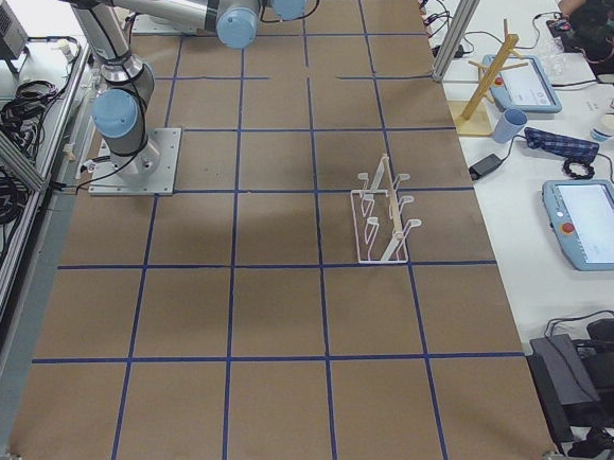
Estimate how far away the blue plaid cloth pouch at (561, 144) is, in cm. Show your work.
Edge pixels: (524, 135), (598, 154)
Real size: about 24.4 cm
Size in pixels = sqrt((598 - 524)^2 + (154 - 135)^2) = 76 px
Focal length: about 390 px
Distance from the camera = focal length * real size / size in pixels = 390 * 24.4 / 76 = 125.2 cm
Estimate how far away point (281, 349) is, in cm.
95.6
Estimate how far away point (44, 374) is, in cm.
93.0
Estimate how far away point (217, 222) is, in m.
1.133
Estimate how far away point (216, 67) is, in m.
1.448
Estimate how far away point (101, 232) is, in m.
1.117
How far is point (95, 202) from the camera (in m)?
1.160
